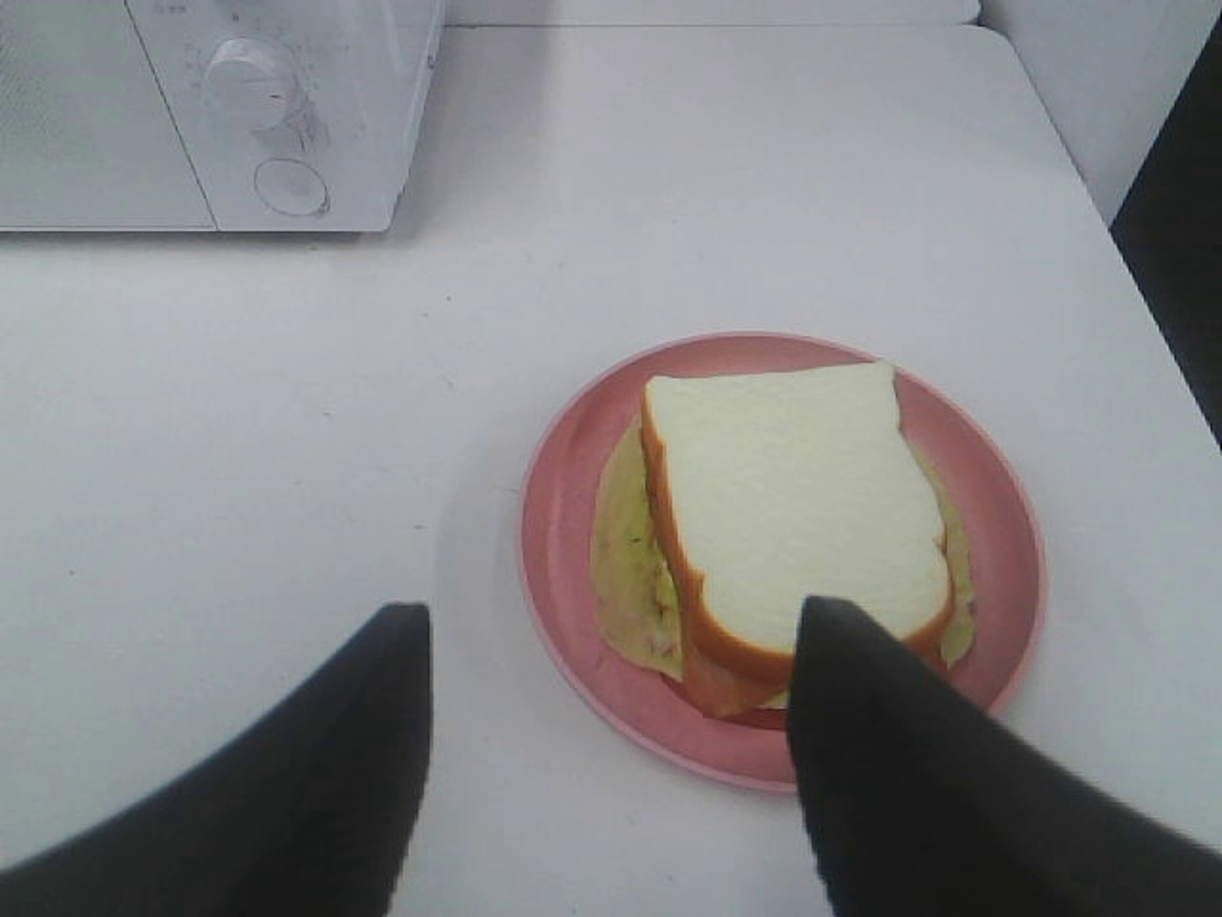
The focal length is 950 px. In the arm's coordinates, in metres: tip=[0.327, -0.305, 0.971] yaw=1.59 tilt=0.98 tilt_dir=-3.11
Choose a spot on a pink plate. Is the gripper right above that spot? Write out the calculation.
Pink plate: at (575, 554)
Where the gripper would land: below the image
Gap right in the image ≈ -0.010 m
Gap up in the image ≈ 0.140 m
Image right, in the arm's axes = (cos(yaw), sin(yaw)) = (cos(1.59), sin(1.59)) = (-0.019, 1.000)
Image up, in the arm's axes = (-sin(yaw), cos(yaw)) = (-1.000, -0.019)
Move = gap right · image right + gap up · image up = -0.010 · (-0.019, 1.000) + 0.140 · (-1.000, -0.019) = (-0.140, -0.013) m
New position = tip + move = (0.327, -0.305) + (-0.140, -0.013) = (0.187, -0.318) m
Distance to move = √((-0.140)² + (-0.013)²) = 0.141 m
Lined up (within 0.02 m)? 0.141 ≥ 0.02, so no
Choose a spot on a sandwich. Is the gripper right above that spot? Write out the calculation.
Sandwich: at (793, 505)
Where the gripper would land: below the image
Gap right in the image ≈ 0.073 m
Gap up in the image ≈ 0.138 m
Image right, in the arm's axes = (cos(yaw), sin(yaw)) = (cos(1.59), sin(1.59)) = (-0.019, 1.000)
Image up, in the arm's axes = (-sin(yaw), cos(yaw)) = (-1.000, -0.019)
Move = gap right · image right + gap up · image up = 0.073 · (-0.019, 1.000) + 0.138 · (-1.000, -0.019) = (-0.139, 0.070) m
New position = tip + move = (0.327, -0.305) + (-0.139, 0.070) = (0.188, -0.235) m
Distance to move = √((-0.139)² + 0.070²) = 0.156 m
Lined up (within 0.02 m)? 0.156 ≥ 0.02, so no
